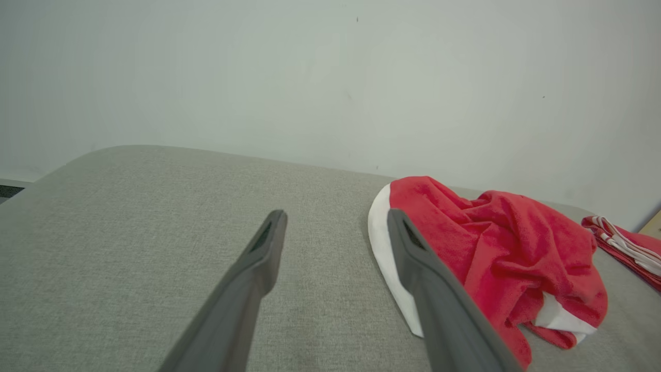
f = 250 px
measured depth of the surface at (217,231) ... 23.7 cm
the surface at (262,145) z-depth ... 66.3 cm
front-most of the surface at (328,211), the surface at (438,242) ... the surface at (438,242)
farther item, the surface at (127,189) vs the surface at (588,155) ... the surface at (588,155)
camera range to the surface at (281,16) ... 52.2 cm
